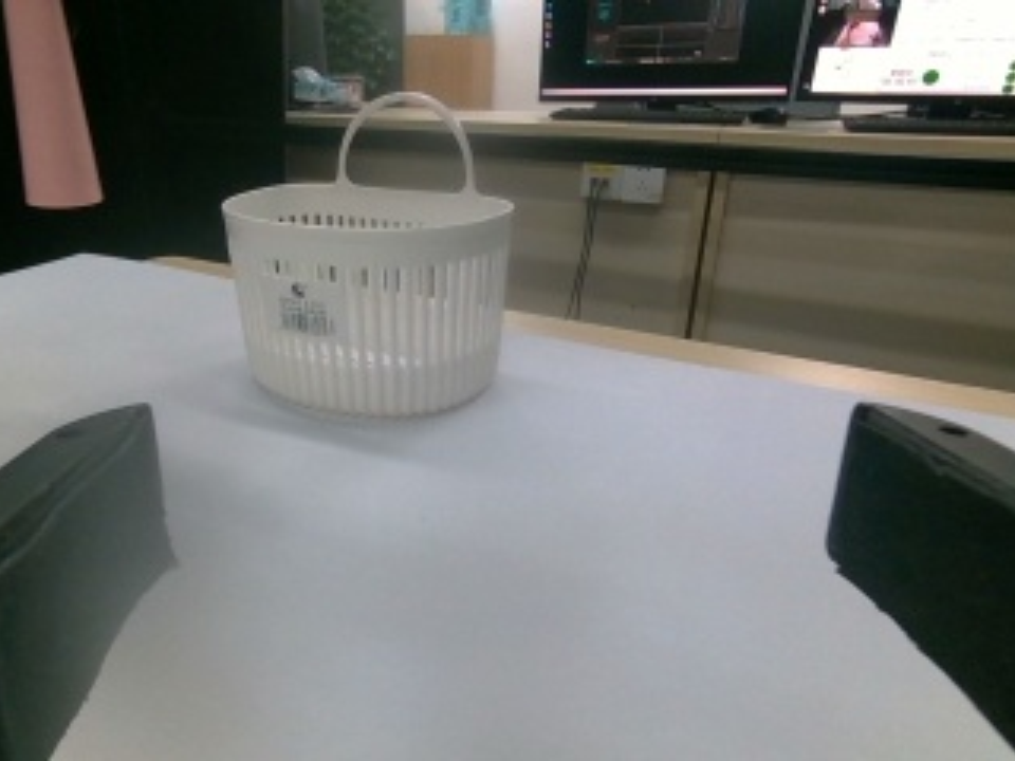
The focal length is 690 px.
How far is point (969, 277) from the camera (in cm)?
125.7
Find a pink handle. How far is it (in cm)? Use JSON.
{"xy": [49, 106], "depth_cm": 28.6}
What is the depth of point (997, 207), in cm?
119.7
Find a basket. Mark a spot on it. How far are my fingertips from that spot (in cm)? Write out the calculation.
Where the fingertips would meet: pixel (488, 419), depth ~ 11.2 cm
Basket: pixel (366, 261), depth ~ 31.9 cm
Ahead = object depth - fingertip depth = 31.9 - 11.2 = 20.7 cm
Right of the fingertips ~ -4.0 cm
Down from the fingertips ~ -6.1 cm
Distance = sqrt(ahead**2 + right**2 + down**2) = sqrt(20.7**2 + (-4.0)**2 + (-6.1)**2) = 21.9 cm
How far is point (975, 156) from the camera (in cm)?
111.0
